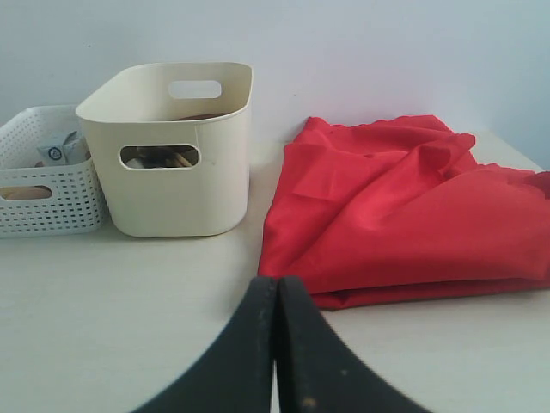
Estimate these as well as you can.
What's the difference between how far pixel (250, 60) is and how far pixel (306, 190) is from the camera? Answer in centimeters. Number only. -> 16.6
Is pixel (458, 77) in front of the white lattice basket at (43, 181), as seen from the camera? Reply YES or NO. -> NO
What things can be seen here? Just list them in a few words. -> Cream bin, white basket, red cloth, dark gripper, pale table
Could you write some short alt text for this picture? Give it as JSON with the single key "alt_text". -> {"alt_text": "Two pale storage containers and a rumpled red cloth on a light tabletop, with a dark gripper in the foreground"}
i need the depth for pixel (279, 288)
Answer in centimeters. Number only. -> 10.7
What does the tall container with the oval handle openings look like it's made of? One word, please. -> Plastic
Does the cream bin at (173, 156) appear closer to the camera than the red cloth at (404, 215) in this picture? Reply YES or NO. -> NO
